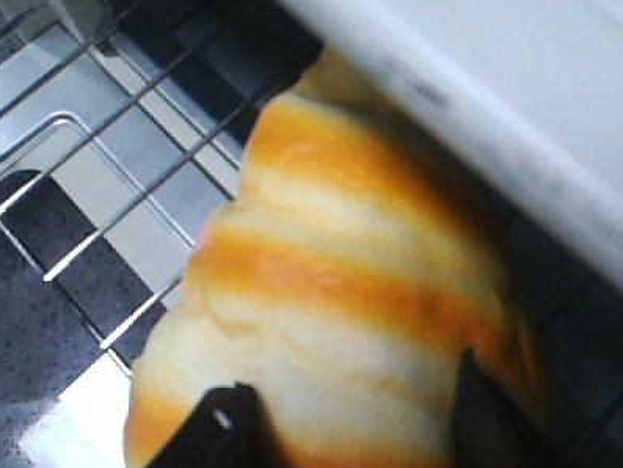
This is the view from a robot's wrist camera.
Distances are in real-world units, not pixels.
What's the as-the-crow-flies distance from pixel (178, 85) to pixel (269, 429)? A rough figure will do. around 16 cm
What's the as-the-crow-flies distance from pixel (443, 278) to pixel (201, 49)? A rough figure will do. around 16 cm
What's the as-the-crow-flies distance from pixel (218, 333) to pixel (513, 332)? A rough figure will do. around 5 cm
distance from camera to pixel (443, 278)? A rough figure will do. around 13 cm
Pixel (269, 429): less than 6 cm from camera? no
